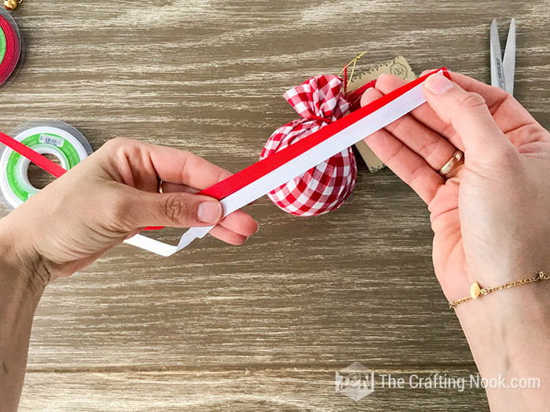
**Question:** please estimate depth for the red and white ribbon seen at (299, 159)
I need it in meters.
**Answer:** 0.452

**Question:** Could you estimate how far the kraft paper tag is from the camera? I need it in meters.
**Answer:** 0.523

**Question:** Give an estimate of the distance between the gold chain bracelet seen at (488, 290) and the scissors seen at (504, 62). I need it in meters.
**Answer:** 0.195

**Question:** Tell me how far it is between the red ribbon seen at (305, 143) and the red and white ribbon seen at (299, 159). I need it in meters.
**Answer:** 0.013

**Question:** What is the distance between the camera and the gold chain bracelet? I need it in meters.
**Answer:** 0.439

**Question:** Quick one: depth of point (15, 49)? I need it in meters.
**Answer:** 0.531

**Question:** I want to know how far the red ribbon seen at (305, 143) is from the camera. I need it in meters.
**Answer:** 0.454

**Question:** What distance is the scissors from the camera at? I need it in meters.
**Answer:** 0.515

